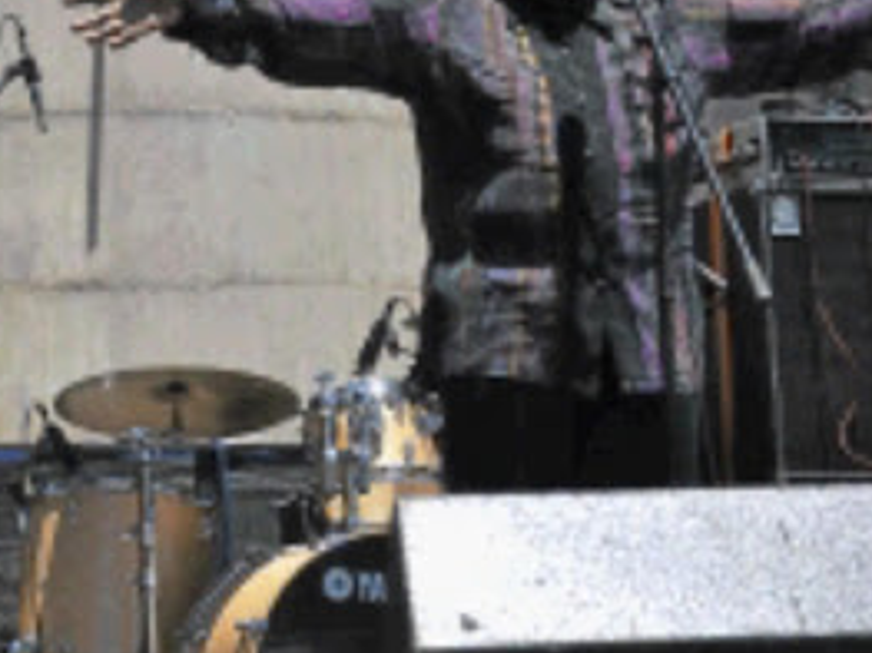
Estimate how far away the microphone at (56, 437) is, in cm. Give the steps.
Edge pixels: (34, 405), (80, 467)
Actual size parallel to the image plane ≈ 27.3 cm
Size in the image = sqrt((80 - 34)^2 + (467 - 405)^2) = 77 px
Focal length ≈ 2930 px
Distance = focal length * actual size / size in the image = 2930 * 27.3 / 77 = 1038.8 cm
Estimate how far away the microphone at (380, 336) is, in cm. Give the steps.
Edge pixels: (399, 296), (358, 376)
Actual size parallel to the image plane ≈ 29.2 cm
Size in the image = sqrt((399 - 358)^2 + (376 - 296)^2) = 90 px
Distance = focal length * actual size / size in the image = 2930 * 29.2 / 90 = 950.6 cm
